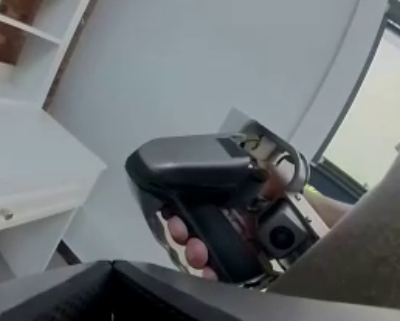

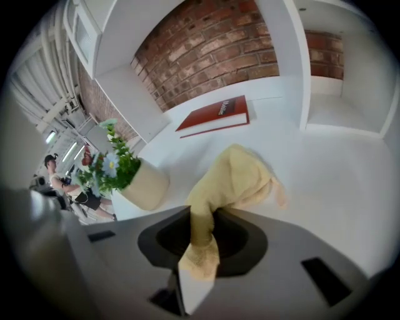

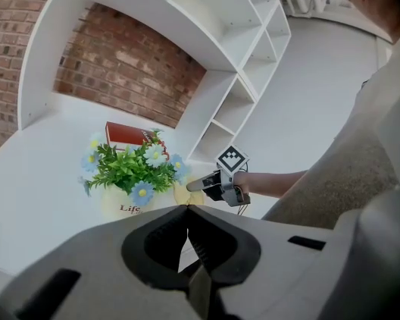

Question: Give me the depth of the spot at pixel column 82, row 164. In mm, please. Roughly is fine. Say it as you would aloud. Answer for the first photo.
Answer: Five hundred sixty-five millimetres

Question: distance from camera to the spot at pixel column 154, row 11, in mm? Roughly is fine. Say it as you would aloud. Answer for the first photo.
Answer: Nine hundred twenty-five millimetres

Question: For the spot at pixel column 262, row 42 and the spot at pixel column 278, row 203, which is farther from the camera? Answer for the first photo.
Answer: The spot at pixel column 262, row 42

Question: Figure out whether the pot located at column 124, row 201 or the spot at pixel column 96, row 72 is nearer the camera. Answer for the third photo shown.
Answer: The pot located at column 124, row 201

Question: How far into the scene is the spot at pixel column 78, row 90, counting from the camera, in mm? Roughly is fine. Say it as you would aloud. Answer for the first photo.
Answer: One thousand forty-seven millimetres

